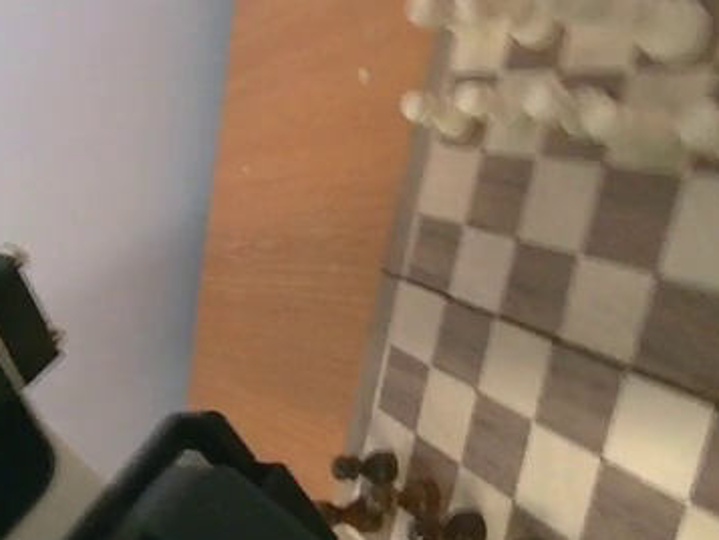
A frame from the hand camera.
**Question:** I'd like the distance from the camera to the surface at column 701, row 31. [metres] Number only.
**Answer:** 0.239

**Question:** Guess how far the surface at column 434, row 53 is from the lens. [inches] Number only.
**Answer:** 13.8

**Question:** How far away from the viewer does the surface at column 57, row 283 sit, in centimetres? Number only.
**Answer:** 64.2

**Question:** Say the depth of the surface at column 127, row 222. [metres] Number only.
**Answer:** 0.668

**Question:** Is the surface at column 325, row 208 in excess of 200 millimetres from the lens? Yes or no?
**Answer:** Yes

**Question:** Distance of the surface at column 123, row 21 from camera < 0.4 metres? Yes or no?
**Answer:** No

